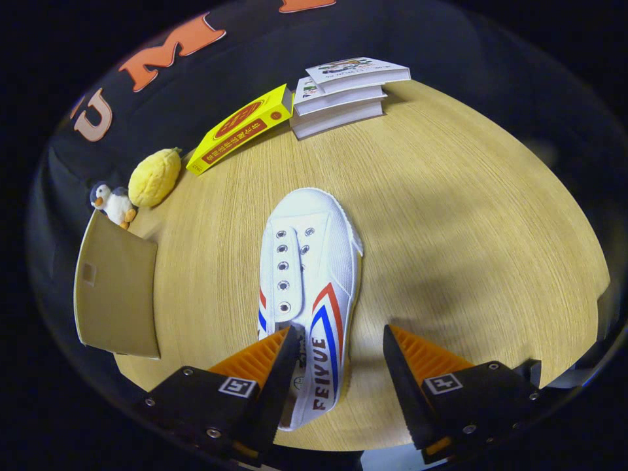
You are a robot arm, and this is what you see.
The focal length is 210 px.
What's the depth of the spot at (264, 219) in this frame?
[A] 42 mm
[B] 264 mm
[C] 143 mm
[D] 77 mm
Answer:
B
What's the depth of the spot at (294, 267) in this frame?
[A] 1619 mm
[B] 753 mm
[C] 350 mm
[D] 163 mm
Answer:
D
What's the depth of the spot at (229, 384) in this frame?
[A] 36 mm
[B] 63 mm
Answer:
B
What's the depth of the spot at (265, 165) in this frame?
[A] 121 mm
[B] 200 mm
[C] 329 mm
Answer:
C
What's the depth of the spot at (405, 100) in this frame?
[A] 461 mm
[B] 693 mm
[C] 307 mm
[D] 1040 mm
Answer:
C
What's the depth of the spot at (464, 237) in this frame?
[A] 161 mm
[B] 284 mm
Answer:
A
